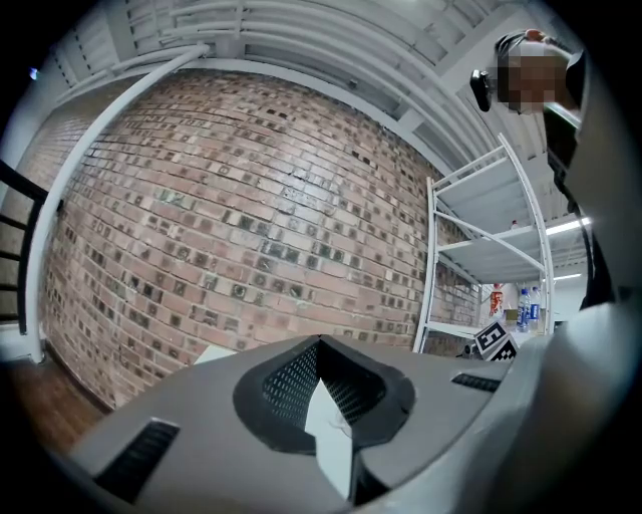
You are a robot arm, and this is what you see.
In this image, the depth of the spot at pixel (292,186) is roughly twenty-four inches.
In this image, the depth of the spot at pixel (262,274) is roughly twenty inches.
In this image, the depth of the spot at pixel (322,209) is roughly twenty-five inches.
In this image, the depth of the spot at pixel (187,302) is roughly sixteen inches.
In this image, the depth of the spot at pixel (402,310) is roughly twenty-eight inches.
